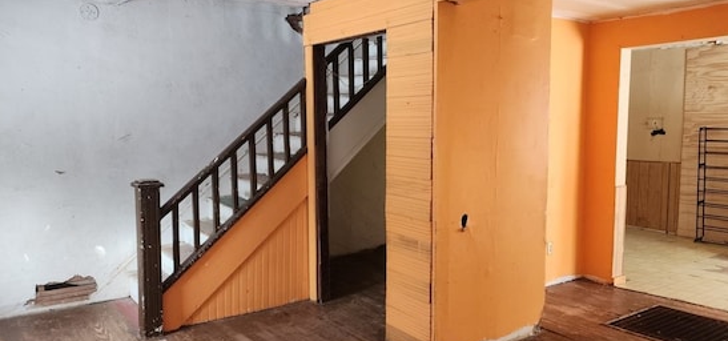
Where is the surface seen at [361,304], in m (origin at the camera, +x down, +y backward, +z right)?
(1.09, -4.62, -0.02)

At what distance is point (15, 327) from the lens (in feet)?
13.6

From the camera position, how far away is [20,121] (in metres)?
4.28

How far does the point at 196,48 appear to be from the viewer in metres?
4.94

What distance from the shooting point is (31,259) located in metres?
4.39

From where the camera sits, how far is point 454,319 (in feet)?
11.5

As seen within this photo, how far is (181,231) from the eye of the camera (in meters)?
4.88

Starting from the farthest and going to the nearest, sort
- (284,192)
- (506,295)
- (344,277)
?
(344,277) > (284,192) > (506,295)

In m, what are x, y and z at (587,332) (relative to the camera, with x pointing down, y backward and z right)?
(1.15, -4.01, 1.58)

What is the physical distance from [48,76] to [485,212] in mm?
3390

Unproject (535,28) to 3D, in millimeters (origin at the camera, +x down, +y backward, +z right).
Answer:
(-945, -3787, 1145)

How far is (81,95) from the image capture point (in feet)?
14.7

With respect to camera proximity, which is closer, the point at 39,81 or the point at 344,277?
the point at 39,81

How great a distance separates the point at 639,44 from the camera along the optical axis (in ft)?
15.8

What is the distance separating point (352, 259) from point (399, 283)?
2588mm

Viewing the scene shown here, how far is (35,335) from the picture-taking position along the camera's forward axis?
13.1 ft

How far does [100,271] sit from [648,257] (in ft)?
18.1

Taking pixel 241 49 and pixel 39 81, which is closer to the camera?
pixel 39 81

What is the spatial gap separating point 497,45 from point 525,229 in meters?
1.25

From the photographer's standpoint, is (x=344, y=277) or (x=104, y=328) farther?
(x=344, y=277)

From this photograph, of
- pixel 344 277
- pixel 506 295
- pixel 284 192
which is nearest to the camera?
pixel 506 295

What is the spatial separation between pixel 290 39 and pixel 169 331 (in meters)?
2.86

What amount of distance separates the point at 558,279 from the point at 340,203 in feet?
7.88
